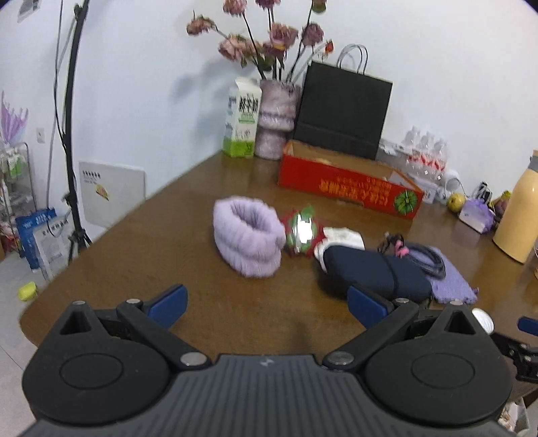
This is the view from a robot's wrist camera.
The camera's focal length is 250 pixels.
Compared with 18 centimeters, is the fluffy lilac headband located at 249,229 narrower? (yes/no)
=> Yes.
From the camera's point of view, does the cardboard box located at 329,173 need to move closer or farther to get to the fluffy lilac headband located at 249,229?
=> closer
